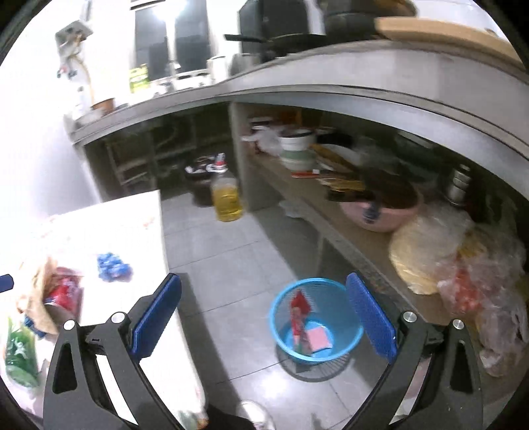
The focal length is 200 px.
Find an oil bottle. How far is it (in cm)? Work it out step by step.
Location: (224, 192)
Edges: (211, 190), (236, 184)
Size in the image = √((236 - 211)² + (190 - 184)²) = 26 px
Physical size ≈ 15.2 cm
Distance from the camera = focal length · physical size / size in the image = 200 · 15.2 / 26 = 116.9 cm
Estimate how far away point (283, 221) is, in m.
1.185
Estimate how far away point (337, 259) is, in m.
0.889
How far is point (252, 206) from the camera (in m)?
1.262
